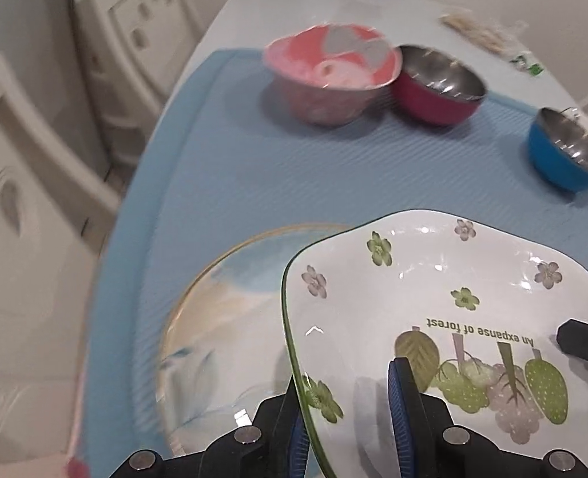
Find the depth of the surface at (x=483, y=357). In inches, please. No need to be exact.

about 5 in

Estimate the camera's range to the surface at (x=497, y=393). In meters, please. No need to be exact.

about 0.12 m

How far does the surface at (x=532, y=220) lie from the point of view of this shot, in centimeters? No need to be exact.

about 30 cm

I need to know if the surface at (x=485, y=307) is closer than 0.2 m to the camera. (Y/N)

Y

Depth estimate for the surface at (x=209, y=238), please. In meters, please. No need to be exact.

about 0.25 m

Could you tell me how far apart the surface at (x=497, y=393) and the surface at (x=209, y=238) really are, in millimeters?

about 210 mm

